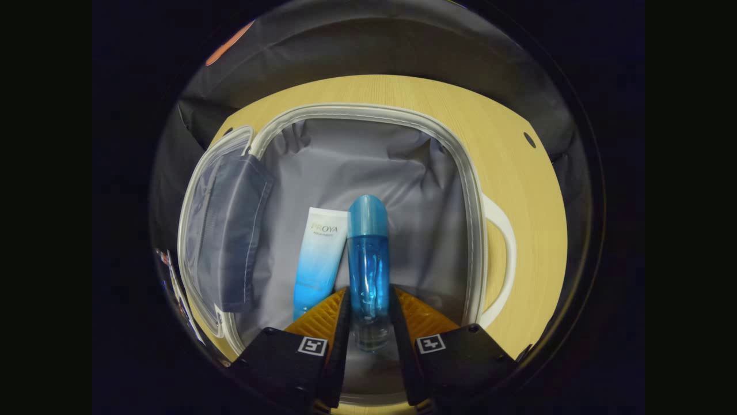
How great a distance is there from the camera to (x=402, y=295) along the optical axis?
0.415 feet

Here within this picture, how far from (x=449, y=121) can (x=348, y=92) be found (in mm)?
209

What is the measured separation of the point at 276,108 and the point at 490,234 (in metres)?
0.45

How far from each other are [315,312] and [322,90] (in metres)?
0.41

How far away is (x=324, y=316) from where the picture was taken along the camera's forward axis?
0.10 meters

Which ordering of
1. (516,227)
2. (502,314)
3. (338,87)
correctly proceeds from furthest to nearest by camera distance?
(338,87)
(516,227)
(502,314)

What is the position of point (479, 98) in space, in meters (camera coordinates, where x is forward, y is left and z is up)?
(0.319, -0.288, 0.338)

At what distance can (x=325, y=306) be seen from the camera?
4.39 inches

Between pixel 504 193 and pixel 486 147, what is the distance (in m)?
0.10

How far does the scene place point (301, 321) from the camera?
0.09 metres

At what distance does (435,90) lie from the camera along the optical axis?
324 mm

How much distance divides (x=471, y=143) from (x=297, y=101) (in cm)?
33.9

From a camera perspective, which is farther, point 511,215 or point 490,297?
point 511,215

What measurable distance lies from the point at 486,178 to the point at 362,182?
19.1 cm

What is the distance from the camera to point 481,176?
0.770 feet

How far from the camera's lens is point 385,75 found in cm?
33.0

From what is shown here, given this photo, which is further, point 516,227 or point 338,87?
point 338,87

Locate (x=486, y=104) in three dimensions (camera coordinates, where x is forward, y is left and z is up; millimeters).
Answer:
(308, -294, 307)

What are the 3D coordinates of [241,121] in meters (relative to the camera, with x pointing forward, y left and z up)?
(0.282, 0.298, 0.231)

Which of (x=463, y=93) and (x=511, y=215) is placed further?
(x=463, y=93)

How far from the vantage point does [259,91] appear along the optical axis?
1.172 ft

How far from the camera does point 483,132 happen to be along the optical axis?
0.27 meters

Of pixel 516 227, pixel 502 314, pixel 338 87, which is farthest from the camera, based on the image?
pixel 338 87
